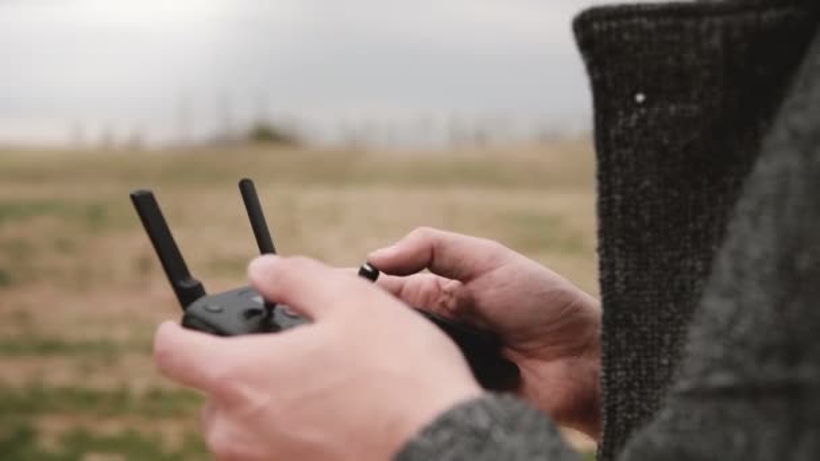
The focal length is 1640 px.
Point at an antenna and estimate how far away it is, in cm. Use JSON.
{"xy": [166, 248], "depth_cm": 72.7}
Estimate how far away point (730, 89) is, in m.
0.659
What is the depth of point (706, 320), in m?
0.611
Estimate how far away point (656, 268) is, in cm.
67.7
